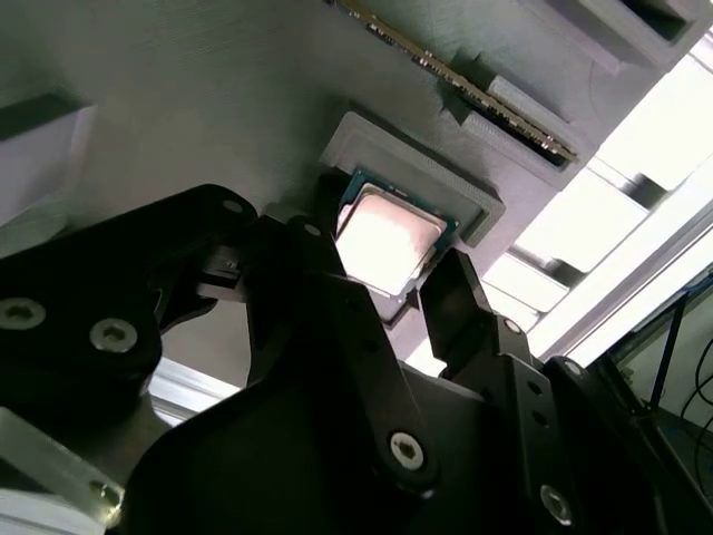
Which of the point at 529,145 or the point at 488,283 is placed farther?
the point at 488,283

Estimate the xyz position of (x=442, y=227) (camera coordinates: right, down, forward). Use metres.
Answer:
(0.028, -0.012, 0.142)

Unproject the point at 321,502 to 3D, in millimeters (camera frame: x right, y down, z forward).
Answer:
(-5, 33, 61)

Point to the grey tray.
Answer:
(381, 154)

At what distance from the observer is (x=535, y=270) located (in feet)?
0.565

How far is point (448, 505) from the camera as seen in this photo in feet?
0.217

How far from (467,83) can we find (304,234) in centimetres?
5.5

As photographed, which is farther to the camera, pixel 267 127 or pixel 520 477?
pixel 267 127

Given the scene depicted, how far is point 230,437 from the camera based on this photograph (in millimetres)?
63

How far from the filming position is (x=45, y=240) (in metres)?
0.162

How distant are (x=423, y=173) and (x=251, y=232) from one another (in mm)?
56

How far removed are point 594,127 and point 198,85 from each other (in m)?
0.122

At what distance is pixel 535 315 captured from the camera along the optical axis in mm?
185

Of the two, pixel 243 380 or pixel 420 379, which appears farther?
pixel 243 380

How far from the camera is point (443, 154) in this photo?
14.1cm

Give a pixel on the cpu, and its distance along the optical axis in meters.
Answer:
(384,239), 0.142 meters

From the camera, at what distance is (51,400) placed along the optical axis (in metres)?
0.061

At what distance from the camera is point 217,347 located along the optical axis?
0.619ft

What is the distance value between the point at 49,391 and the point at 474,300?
0.104 metres
